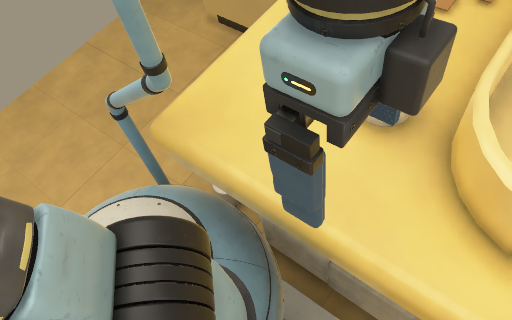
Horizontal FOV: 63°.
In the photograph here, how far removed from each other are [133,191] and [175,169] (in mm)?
855

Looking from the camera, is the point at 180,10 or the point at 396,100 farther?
the point at 180,10

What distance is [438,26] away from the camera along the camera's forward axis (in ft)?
0.63

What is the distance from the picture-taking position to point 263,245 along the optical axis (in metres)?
0.91

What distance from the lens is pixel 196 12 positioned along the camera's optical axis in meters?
2.30

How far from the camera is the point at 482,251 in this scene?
570mm

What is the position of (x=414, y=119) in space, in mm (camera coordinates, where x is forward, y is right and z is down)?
(701, 265, -68)

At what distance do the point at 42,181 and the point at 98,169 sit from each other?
0.816 ft

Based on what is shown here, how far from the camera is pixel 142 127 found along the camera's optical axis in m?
1.90

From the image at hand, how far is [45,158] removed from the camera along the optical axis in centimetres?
187.6

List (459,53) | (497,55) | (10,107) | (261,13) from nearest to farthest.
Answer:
(497,55) → (459,53) → (261,13) → (10,107)

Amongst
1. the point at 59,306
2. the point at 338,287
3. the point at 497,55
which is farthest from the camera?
the point at 338,287

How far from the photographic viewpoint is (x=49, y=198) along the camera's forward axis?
175.6cm

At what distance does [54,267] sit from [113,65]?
1.99 m

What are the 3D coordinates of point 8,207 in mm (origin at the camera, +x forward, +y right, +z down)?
(330, -195, 37)

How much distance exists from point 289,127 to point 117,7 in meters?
0.39

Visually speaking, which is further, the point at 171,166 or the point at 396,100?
the point at 171,166

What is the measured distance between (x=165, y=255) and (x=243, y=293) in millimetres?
221

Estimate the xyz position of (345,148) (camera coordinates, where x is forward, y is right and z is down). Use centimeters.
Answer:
(68.7, 14.7, -1.9)

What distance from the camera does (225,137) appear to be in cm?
73.0

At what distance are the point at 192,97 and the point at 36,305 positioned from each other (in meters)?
0.53

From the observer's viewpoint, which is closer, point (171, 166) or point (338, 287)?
point (338, 287)

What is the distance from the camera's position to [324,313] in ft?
4.06
